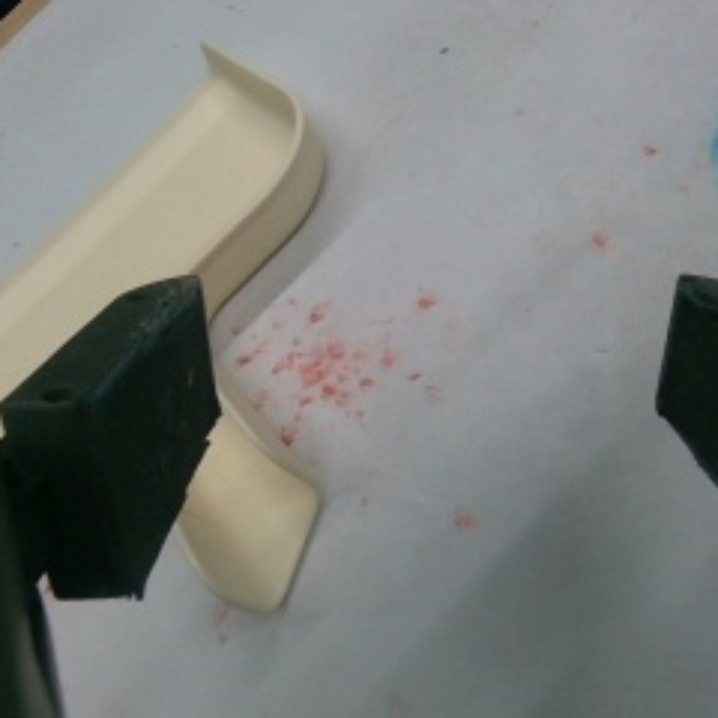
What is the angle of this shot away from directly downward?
38 deg
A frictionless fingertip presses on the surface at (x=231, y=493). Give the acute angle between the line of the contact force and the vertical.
1 deg
